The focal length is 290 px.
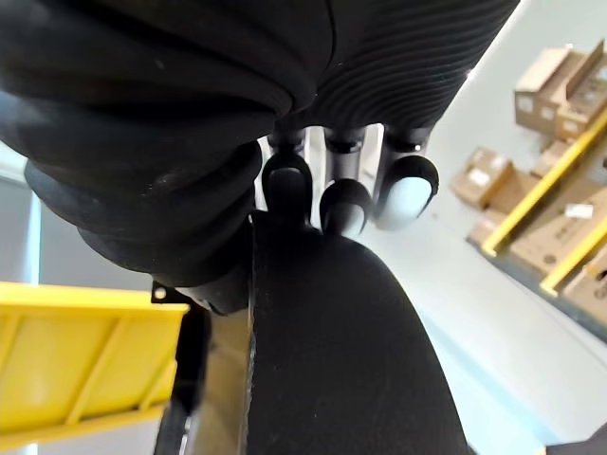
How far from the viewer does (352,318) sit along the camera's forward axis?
0.069 metres

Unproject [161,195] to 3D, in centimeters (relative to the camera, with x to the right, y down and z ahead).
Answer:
(-2.7, -0.9, 5.8)

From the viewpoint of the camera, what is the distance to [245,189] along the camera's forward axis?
7.3cm

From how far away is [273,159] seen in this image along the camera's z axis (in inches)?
4.56

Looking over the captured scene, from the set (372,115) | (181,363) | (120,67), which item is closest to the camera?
(120,67)

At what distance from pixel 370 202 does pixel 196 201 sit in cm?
7.7

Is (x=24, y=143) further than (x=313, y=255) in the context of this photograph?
No

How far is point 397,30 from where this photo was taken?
0.057 meters

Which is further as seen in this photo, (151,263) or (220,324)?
(220,324)

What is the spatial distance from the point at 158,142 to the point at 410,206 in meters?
0.097

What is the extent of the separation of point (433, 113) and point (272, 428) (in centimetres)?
9.6

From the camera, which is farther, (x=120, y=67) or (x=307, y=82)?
(x=307, y=82)

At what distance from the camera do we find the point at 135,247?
0.070m

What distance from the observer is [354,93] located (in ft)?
0.254

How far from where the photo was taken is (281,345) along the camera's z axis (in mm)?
60

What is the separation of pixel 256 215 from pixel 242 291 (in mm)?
25

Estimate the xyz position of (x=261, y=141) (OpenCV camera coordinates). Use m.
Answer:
(-0.015, -0.042, 0.125)

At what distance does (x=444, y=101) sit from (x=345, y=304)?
0.222ft

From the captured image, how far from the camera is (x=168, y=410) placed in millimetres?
131

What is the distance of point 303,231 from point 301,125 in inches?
1.51

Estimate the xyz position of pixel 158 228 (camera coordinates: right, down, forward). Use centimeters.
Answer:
(-3.0, -0.2, 6.3)

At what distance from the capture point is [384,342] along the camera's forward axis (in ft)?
0.216

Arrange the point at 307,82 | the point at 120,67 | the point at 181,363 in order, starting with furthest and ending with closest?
1. the point at 181,363
2. the point at 307,82
3. the point at 120,67
